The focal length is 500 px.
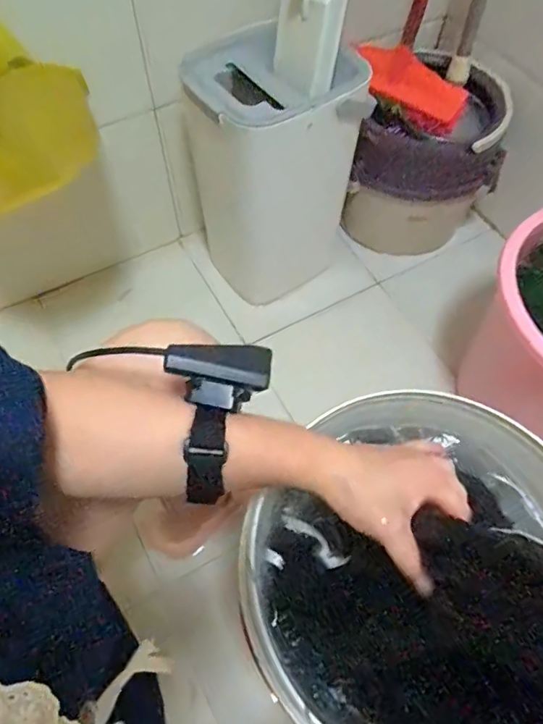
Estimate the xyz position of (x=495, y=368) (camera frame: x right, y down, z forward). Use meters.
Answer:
(0.336, 0.010, 0.756)

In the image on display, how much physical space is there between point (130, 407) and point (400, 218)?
0.750m

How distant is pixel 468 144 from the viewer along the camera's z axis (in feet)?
2.670

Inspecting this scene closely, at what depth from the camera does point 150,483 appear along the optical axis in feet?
1.021

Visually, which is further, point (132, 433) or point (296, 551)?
point (296, 551)

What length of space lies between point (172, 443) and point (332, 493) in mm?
107

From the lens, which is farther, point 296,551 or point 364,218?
point 364,218

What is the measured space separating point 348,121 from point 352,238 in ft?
0.939

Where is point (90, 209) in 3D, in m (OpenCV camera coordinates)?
(-0.299, -0.251, 0.831)

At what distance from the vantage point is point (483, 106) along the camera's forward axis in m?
0.782

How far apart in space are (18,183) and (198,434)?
610 mm

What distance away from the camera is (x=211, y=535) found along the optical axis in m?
0.704

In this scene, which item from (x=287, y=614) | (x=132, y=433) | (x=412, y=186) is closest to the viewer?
(x=132, y=433)

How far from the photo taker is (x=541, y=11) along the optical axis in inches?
30.73

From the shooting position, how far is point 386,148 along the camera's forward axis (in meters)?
0.827

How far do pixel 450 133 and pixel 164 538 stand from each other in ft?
2.477

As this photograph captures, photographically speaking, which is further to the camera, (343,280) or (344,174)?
(343,280)

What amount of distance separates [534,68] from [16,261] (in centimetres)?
92.1

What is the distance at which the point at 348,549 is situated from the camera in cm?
46.1

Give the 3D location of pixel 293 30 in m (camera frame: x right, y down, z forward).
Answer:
(0.028, -0.427, 0.649)

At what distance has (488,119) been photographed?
2.591 feet

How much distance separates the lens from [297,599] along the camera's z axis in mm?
446

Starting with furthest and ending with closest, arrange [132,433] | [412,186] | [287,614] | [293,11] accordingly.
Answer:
[412,186]
[293,11]
[287,614]
[132,433]
